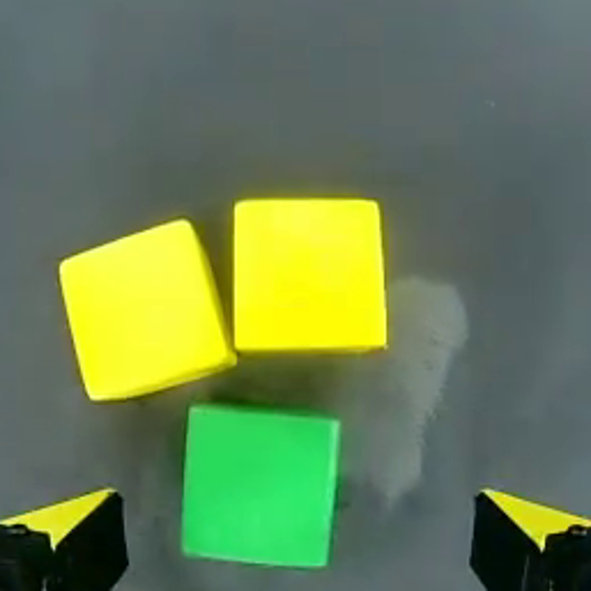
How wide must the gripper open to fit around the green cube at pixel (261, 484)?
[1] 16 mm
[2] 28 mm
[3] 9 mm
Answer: [2] 28 mm
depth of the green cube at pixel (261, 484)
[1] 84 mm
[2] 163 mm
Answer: [1] 84 mm
